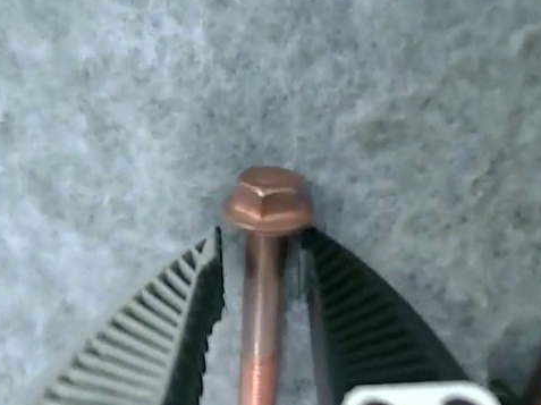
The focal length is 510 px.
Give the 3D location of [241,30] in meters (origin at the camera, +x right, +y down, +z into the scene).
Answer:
(-0.007, -0.039, 0.116)

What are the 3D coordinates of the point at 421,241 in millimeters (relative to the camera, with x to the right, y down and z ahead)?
(39, 10, 135)

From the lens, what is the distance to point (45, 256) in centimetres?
13.4

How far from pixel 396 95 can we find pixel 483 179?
0.032 m

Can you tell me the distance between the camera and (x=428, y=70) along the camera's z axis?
0.120m

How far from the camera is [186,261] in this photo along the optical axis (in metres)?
0.113

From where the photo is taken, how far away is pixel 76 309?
13.9 centimetres

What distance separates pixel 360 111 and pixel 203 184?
0.042 meters

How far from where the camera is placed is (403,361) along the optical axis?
8.6 centimetres

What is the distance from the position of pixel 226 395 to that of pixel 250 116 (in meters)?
0.079

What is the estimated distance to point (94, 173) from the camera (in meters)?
0.126

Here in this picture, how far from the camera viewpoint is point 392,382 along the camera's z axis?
8.2 centimetres

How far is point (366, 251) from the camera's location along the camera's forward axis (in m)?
0.135

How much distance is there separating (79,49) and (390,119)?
0.244 feet

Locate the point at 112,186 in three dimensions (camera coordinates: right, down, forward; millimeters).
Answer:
(-39, -4, 127)

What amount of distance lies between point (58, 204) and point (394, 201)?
0.277ft

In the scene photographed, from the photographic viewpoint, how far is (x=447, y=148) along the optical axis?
12.7 cm

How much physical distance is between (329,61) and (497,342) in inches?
3.59
